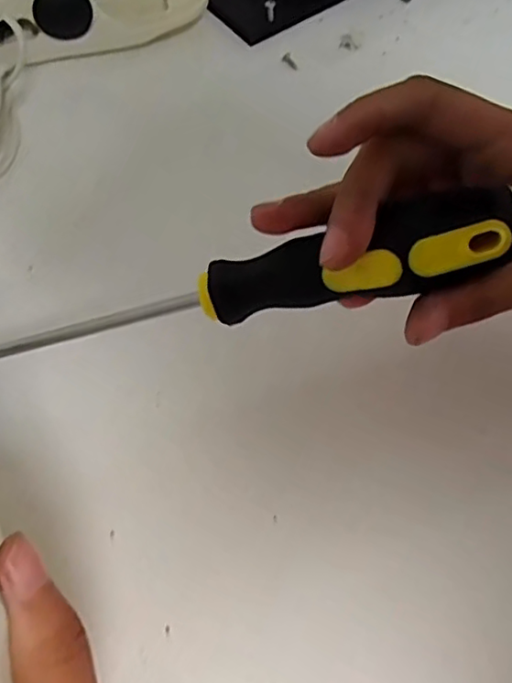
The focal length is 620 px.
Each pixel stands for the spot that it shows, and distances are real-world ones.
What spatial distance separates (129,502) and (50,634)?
4.47 inches

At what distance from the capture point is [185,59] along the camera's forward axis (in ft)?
1.255

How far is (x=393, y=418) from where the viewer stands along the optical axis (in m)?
0.269

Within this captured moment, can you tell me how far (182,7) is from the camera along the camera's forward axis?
1.216ft

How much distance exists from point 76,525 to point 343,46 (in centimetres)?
31.5

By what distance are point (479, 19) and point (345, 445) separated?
314mm

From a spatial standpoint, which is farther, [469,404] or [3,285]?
[3,285]

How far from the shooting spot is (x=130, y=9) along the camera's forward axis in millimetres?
387

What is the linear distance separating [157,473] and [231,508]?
0.034 metres

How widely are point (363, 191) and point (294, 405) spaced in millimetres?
113

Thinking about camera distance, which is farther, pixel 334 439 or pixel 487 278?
pixel 334 439

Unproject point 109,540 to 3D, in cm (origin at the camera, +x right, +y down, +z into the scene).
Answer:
(-5.7, 7.6, 25.0)

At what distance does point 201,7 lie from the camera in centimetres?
37.4

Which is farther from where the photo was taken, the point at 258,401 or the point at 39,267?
the point at 39,267

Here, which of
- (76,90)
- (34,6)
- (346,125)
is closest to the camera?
(346,125)

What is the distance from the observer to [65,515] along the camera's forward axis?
246mm

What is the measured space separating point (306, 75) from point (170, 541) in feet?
0.908

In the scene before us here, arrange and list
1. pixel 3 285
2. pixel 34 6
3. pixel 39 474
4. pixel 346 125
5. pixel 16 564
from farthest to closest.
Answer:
1. pixel 34 6
2. pixel 3 285
3. pixel 39 474
4. pixel 346 125
5. pixel 16 564

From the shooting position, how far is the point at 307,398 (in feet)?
0.887

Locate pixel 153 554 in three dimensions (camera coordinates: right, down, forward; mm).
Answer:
(-40, 83, 252)

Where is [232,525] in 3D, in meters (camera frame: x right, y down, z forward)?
(-0.009, 0.074, 0.262)

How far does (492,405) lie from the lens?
0.885 ft

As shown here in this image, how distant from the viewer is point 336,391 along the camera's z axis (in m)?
0.270
